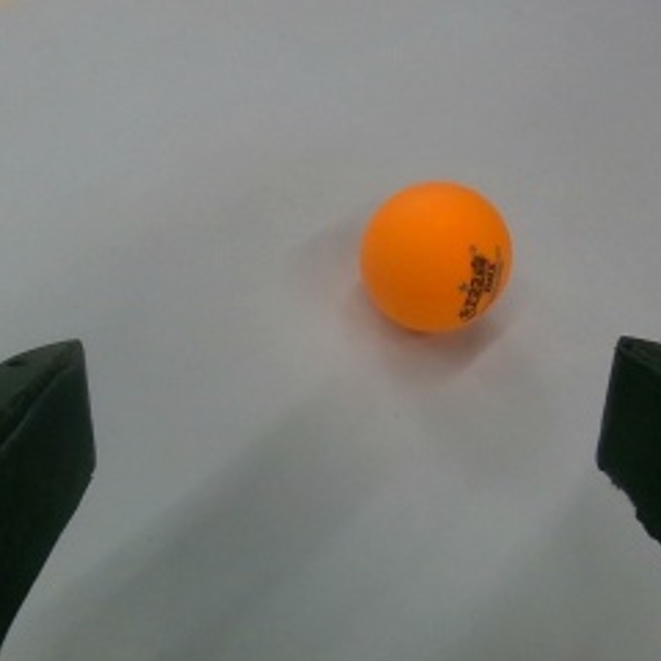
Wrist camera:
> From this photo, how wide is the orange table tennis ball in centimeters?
3.7
